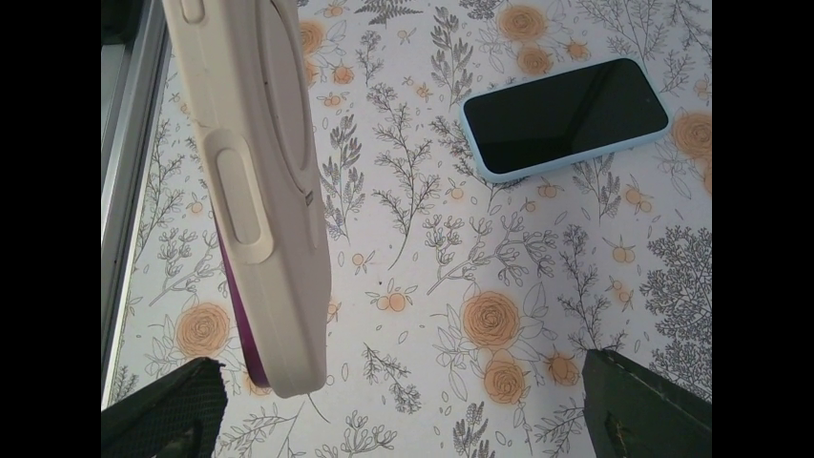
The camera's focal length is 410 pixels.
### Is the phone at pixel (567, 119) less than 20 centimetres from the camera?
No.

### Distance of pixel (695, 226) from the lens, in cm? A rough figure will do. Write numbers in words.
Thirty centimetres.

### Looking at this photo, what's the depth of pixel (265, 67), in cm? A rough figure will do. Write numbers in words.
Nine centimetres.

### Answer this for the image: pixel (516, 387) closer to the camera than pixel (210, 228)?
Yes.

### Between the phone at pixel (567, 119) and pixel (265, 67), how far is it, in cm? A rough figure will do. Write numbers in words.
Twenty-eight centimetres.

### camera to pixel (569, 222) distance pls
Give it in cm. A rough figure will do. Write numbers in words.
Thirty centimetres.

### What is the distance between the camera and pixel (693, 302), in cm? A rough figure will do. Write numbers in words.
Twenty-eight centimetres.

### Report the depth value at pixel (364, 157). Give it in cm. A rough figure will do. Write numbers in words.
Thirty-three centimetres.

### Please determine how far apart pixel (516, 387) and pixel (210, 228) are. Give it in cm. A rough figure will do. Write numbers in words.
Twenty-five centimetres.

